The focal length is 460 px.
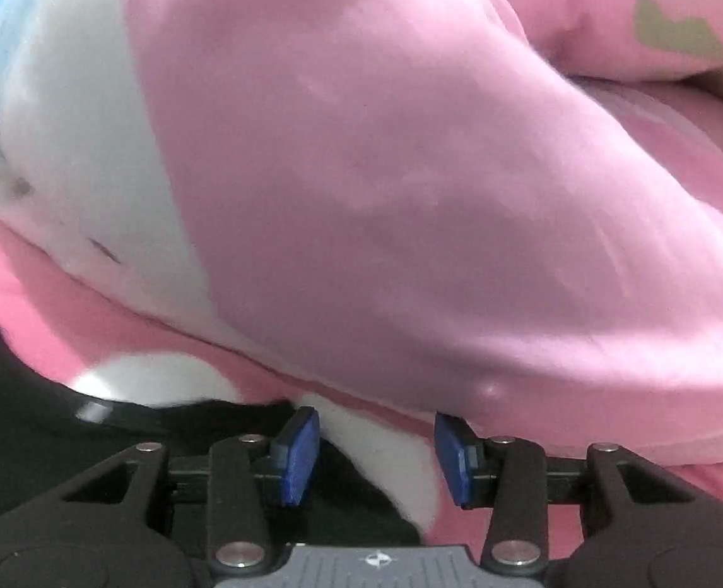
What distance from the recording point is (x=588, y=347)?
0.359ft

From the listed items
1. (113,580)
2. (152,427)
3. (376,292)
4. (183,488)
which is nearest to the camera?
(113,580)

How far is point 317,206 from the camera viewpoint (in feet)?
0.390

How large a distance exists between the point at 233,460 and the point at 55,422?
0.181m

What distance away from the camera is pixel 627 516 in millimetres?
61

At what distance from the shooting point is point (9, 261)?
325mm

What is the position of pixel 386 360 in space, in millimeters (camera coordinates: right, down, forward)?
(8, 21, 147)

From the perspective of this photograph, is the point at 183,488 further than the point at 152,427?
No

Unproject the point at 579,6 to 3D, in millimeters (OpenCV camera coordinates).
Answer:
(106, -143, 184)

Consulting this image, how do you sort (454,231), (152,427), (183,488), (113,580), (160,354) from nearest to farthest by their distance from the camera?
(113,580) < (183,488) < (454,231) < (152,427) < (160,354)

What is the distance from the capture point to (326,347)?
0.157 metres

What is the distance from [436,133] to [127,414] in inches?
8.03

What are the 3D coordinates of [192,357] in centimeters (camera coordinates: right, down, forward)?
(-9.7, 3.6, 25.8)

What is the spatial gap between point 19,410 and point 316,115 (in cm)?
22.4

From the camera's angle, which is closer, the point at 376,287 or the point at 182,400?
the point at 376,287

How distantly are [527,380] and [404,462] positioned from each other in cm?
10.9

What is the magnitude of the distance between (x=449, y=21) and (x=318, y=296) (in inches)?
3.39

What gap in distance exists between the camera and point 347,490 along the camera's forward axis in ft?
0.636

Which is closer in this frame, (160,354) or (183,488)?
(183,488)

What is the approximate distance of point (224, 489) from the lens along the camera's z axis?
7.4 cm

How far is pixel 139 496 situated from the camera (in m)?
0.069

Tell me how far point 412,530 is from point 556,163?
0.510 ft

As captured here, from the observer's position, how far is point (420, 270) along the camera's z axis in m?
0.120
